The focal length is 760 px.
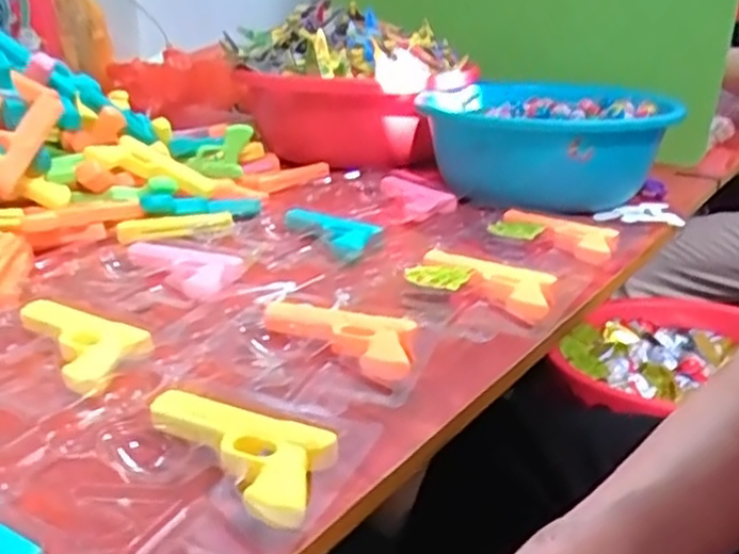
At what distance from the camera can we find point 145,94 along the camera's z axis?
3.933ft

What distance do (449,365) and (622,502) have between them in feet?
0.482

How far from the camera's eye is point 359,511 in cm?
36.5

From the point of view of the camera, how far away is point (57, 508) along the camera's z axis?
0.339m

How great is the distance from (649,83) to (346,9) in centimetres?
56.8

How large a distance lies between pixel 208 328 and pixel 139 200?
0.273m

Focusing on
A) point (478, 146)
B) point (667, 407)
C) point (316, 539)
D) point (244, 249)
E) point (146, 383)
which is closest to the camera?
point (316, 539)

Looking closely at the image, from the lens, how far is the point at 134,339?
470mm

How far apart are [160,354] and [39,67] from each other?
497 millimetres

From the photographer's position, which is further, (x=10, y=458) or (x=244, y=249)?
(x=244, y=249)

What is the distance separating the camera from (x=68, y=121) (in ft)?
2.502

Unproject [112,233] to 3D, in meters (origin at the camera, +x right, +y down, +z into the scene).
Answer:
(-0.236, -0.040, 0.695)

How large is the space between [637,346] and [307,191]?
0.476 meters

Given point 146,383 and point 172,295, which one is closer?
point 146,383

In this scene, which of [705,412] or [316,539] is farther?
[705,412]

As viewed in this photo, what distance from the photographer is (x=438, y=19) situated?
104.3 cm

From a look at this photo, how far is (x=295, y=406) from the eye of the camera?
0.420 m

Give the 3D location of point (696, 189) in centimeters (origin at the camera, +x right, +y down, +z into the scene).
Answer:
(39.0, -10.5, 90.7)

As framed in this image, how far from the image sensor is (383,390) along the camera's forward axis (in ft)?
1.454

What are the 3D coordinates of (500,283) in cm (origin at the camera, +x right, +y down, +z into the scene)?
(9.9, 0.5, 57.2)

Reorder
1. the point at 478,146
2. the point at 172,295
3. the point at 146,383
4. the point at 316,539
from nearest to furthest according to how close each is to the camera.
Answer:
the point at 316,539
the point at 146,383
the point at 172,295
the point at 478,146

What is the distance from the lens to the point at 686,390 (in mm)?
944

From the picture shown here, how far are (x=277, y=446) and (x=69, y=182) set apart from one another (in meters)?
0.430
